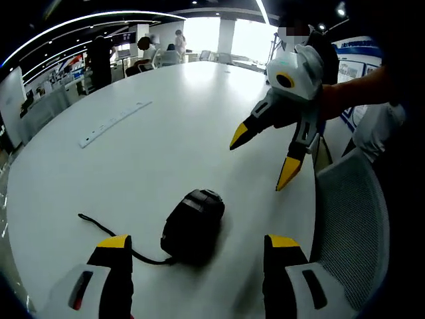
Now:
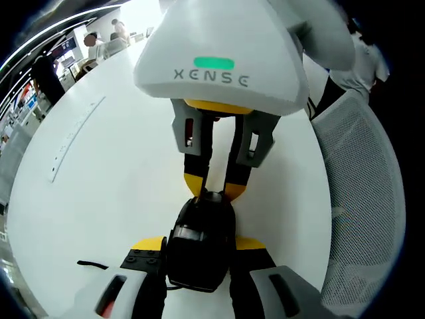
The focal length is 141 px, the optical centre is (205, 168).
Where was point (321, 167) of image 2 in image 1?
[312, 211]
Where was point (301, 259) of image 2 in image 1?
hidden
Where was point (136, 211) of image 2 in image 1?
[153, 195]
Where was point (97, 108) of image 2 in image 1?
[144, 108]
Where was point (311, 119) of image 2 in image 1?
[317, 170]
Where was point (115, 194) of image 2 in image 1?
[141, 178]
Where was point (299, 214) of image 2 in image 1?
hidden
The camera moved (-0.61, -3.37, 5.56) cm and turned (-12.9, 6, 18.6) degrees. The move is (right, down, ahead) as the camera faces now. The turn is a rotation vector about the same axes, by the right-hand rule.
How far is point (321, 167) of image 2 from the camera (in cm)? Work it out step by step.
In image 1: (312, 211)
Lens distortion: too large to triangulate
Estimated depth ≈ 18.7 cm
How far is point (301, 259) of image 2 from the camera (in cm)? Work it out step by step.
In image 1: hidden, so can't triangulate
Estimated depth ≈ 12.8 cm
